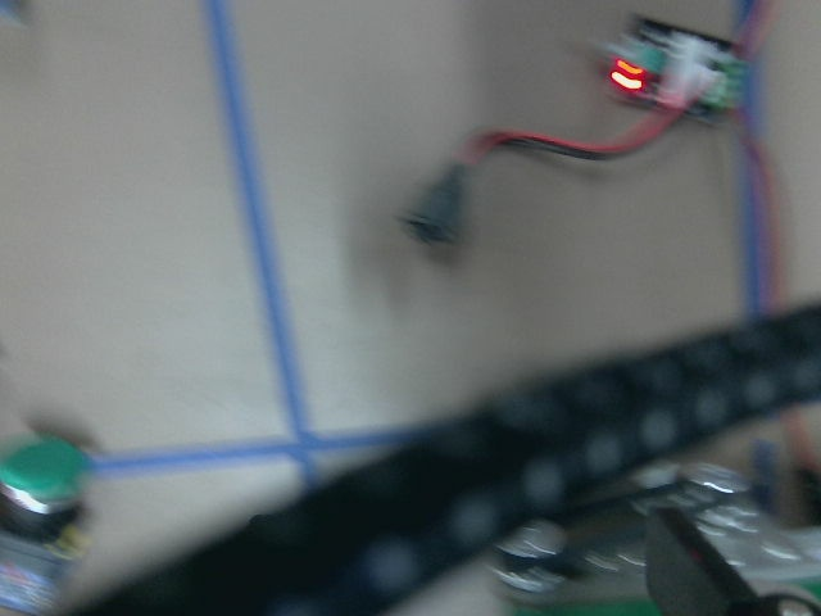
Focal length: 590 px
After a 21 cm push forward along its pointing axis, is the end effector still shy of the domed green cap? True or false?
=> False.
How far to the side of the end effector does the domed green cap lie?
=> Left 19.4 cm.
